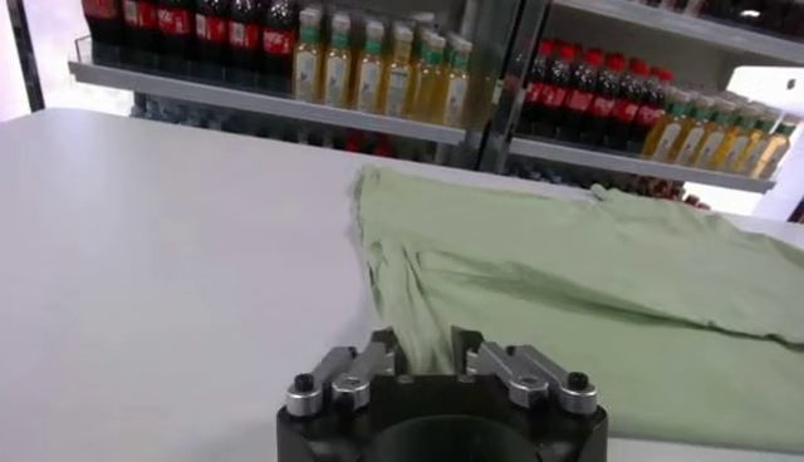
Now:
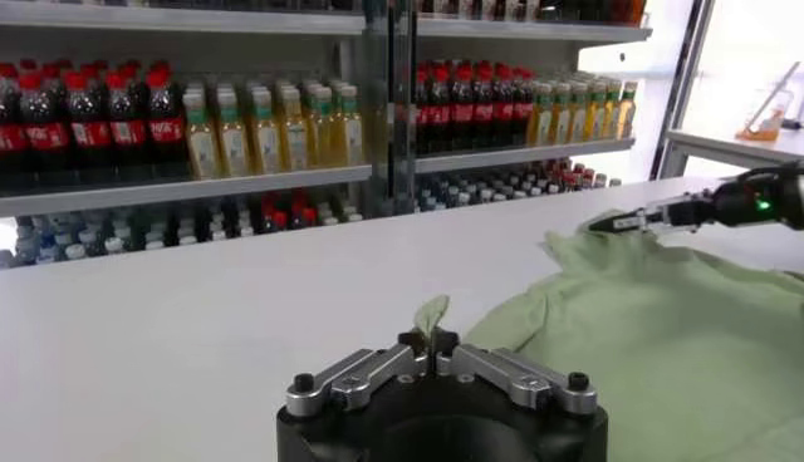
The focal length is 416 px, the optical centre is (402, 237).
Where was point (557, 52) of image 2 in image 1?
[707, 63]
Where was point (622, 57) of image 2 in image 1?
[790, 84]
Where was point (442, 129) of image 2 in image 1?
[551, 113]
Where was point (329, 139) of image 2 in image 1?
[430, 92]
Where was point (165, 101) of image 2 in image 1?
[283, 13]
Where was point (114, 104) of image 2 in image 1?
[237, 5]
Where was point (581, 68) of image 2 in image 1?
[731, 88]
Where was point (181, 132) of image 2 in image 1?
[289, 47]
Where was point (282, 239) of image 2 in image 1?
[350, 157]
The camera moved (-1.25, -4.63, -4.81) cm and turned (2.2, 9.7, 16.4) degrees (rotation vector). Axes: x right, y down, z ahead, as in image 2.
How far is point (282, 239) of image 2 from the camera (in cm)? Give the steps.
Same point in image 1: (350, 157)
Lens distortion: small
Corrected for the turn = (350, 157) rotated by (-2.2, -9.7, -16.4) degrees = (258, 199)
Shift in y = 199 − 239 = -40 px
Pixels from centre = 199 − 237 = -38 px
Depth = (focal length × move down − pixels from centre × move ahead) / shift = (416 × (-4.63) − (-38) × (-4.81)) / (-40) = (-1926.08 − 182.78) / (-40) = -2108.86 / (-40) = 52.7 cm
